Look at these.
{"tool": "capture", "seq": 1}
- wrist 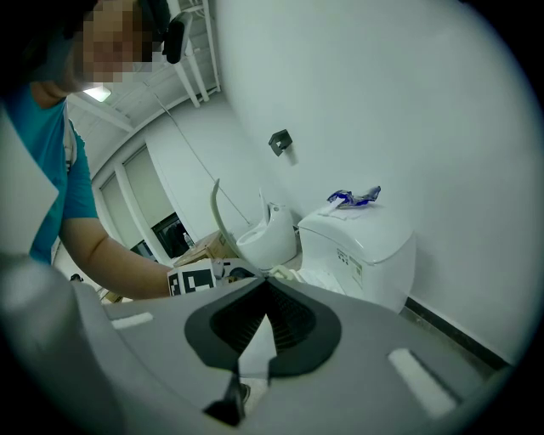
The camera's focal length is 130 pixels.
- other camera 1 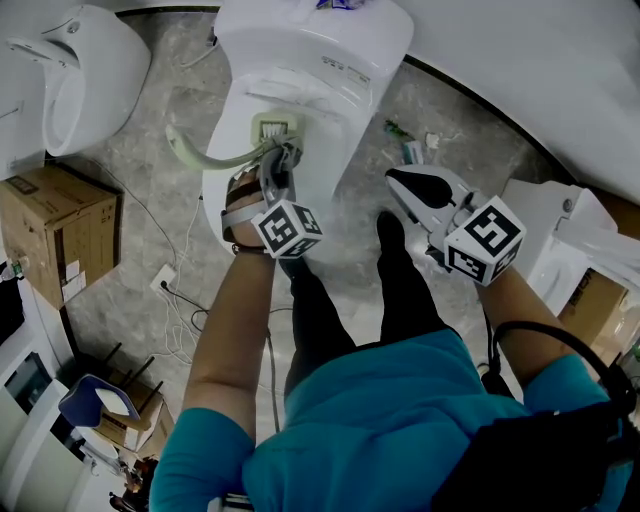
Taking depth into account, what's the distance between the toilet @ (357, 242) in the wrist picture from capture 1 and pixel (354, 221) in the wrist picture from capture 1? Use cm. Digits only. 5.9
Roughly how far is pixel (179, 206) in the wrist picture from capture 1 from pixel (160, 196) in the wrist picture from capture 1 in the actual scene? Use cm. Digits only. 48.4
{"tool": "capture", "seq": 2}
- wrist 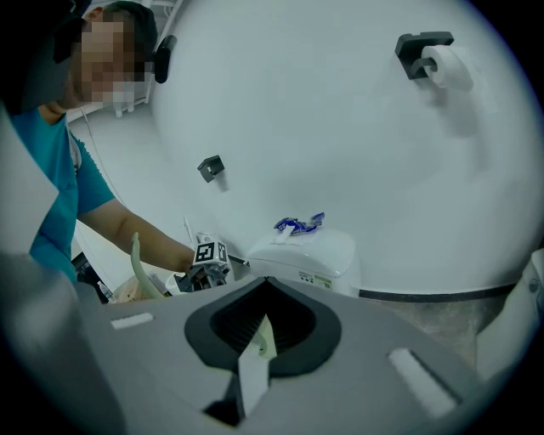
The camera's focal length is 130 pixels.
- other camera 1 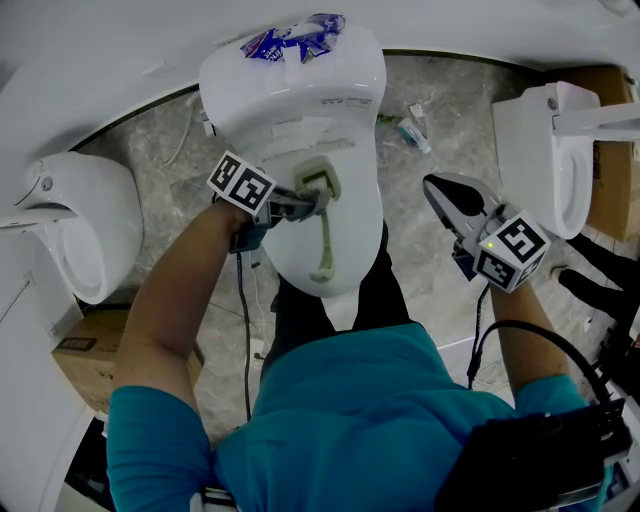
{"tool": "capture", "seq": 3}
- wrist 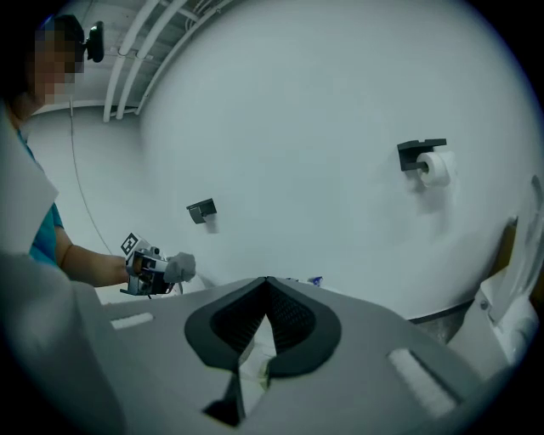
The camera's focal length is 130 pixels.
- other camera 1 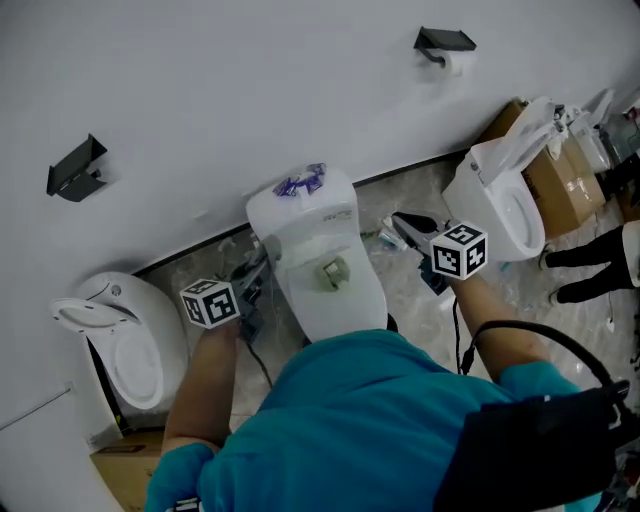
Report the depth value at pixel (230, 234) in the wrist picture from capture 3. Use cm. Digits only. 80.7
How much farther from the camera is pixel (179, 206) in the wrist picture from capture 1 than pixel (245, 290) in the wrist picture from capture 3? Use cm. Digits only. 167.8
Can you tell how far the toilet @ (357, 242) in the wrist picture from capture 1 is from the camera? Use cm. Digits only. 22.9
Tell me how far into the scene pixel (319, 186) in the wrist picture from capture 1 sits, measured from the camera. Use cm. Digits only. 79.5
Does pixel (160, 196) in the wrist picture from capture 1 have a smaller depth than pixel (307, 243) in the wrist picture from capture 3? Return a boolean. False
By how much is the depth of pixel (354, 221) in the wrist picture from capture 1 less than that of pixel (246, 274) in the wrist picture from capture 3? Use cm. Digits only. 60.1
